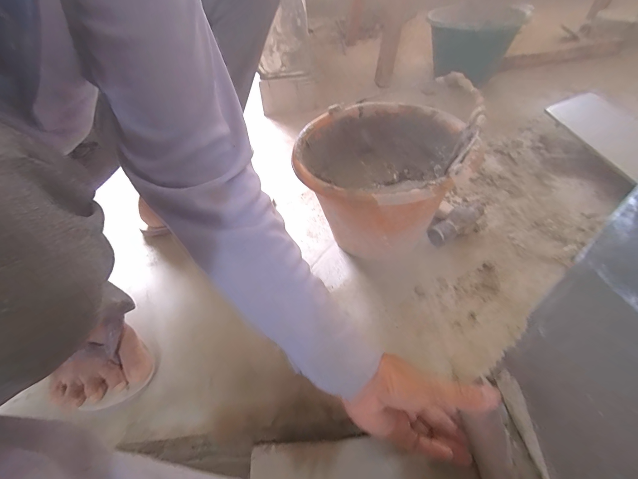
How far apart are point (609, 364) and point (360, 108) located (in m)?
0.440

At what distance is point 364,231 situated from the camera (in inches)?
16.47

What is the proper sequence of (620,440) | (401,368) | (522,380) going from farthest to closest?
(401,368) → (522,380) → (620,440)

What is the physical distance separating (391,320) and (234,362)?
0.218m

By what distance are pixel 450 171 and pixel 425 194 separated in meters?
0.039

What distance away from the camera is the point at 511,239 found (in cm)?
49.6

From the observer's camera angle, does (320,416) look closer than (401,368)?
No

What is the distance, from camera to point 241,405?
1.153 feet

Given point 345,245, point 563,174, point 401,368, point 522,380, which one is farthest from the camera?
point 563,174

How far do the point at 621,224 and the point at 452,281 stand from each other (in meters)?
0.333

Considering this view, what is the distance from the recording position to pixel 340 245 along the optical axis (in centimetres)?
50.6

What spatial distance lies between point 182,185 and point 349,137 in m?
0.339

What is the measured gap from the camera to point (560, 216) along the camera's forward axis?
1.728 ft

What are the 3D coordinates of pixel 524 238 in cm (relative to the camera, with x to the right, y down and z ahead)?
(34.5, -0.2, 49.8)

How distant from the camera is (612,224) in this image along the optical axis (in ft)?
0.445

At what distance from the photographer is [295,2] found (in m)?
0.668

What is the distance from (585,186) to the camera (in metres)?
0.574

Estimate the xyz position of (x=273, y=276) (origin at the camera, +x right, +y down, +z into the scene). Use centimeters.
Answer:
(-3.9, 3.2, 25.3)

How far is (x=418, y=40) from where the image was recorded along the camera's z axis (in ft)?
4.215

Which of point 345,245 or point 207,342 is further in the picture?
point 345,245

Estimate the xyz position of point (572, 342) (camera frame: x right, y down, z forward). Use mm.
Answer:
(142, 57, 166)

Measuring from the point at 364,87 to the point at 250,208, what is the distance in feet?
2.871

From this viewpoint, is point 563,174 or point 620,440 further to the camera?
point 563,174
